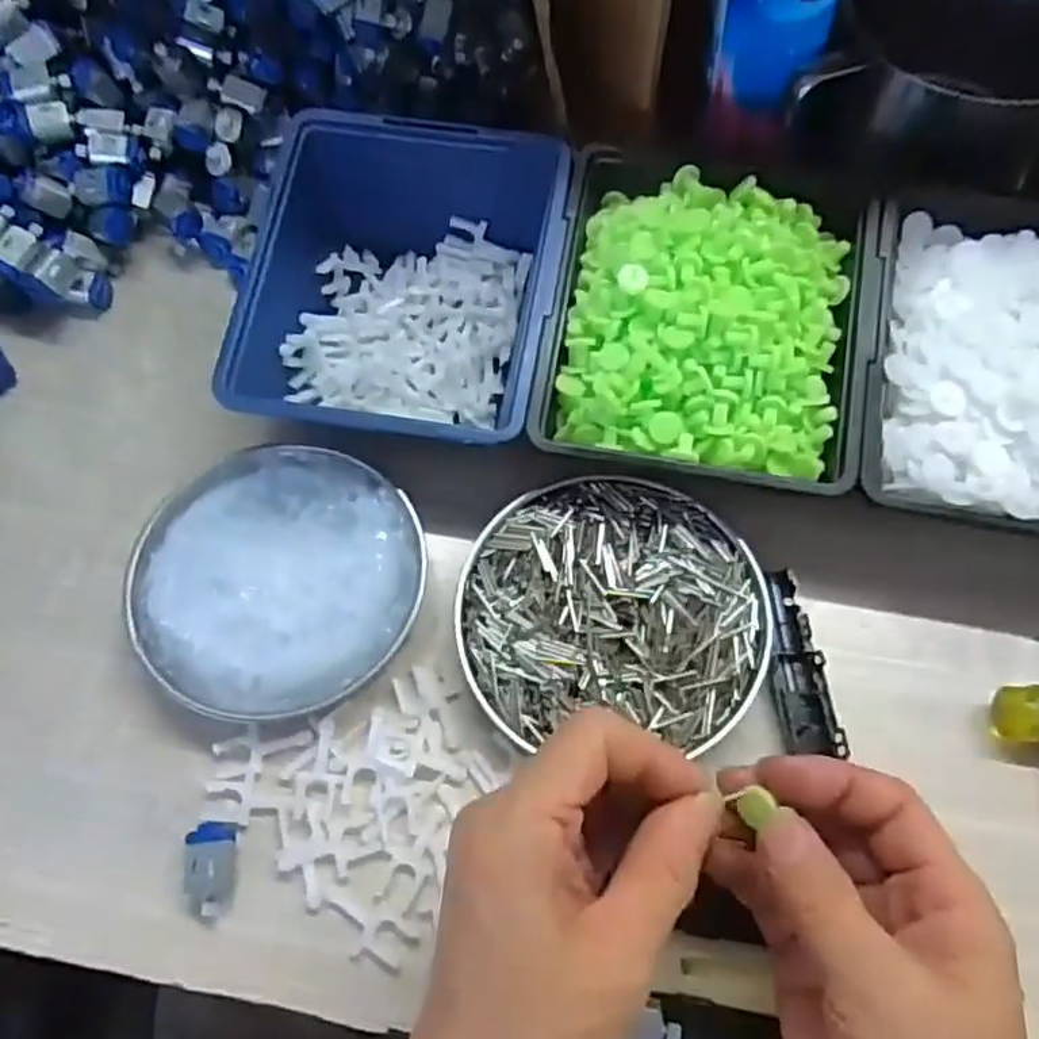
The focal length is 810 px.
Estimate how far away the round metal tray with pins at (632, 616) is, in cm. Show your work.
Endpoints: (453, 616), (773, 616)
Physical size ≈ 14.2 cm
Size in pixels = 773 − 453 = 320 px
Depth = focal length × physical size / size in pixels = 810 × 14.2 / 320 = 35.9 cm
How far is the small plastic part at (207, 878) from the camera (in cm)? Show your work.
Endpoints: (212, 821), (208, 922)
Physical size ≈ 4.1 cm
Size in pixels = √((212 − 208)² + (922 − 821)²) = 101 px
Depth = focal length × physical size / size in pixels = 810 × 4.1 / 101 = 32.9 cm
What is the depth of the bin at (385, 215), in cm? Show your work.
Endpoints: (254, 257), (549, 298)
Physical size ≈ 15.2 cm
Size in pixels = √((549 − 254)² + (298 − 257)²) = 298 px
Depth = focal length × physical size / size in pixels = 810 × 15.2 / 298 = 41.3 cm
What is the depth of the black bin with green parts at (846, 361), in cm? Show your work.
Endpoints: (552, 295), (874, 348)
Physical size ≈ 15.2 cm
Size in pixels = √((874 − 552)² + (348 − 295)²) = 326 px
Depth = focal length × physical size / size in pixels = 810 × 15.2 / 326 = 37.8 cm
